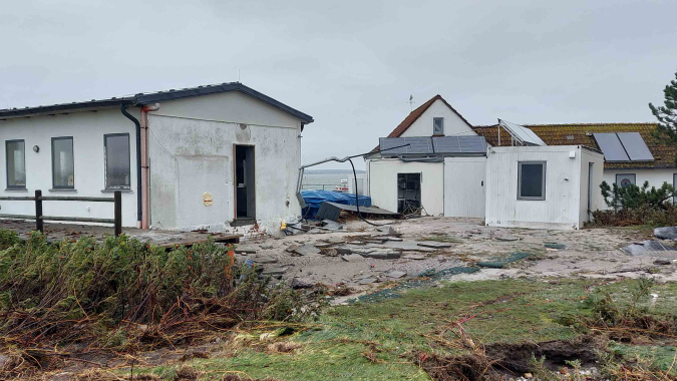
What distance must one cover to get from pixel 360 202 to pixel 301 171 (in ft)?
27.4

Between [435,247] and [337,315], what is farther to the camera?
[435,247]

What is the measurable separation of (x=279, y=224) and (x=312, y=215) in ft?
19.2

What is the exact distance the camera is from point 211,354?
472 cm

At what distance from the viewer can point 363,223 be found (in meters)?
20.5

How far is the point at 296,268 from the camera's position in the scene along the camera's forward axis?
10438 mm

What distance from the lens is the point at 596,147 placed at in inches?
1074

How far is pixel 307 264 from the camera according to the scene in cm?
1081

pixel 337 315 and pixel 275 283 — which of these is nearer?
pixel 337 315

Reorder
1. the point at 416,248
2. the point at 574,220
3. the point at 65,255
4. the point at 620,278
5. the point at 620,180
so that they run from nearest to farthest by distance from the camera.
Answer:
the point at 65,255 → the point at 620,278 → the point at 416,248 → the point at 574,220 → the point at 620,180

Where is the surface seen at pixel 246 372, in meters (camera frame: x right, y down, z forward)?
(-0.68, 1.33, 4.06)

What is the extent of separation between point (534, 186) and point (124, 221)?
1218cm

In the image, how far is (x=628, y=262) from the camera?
10641 mm

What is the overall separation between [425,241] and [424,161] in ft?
34.3

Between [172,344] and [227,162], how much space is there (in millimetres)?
9364

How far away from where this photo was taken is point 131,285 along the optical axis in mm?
5883

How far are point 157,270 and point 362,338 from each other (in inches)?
96.7

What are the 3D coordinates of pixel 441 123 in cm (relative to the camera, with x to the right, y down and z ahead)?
(600, -387, 3219)

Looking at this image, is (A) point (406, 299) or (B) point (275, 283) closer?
(A) point (406, 299)

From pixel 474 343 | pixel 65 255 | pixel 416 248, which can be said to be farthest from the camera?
pixel 416 248

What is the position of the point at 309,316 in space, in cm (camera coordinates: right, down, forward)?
(-30, 131, 577)

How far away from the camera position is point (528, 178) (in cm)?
1761

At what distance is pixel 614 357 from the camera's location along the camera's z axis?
466 cm
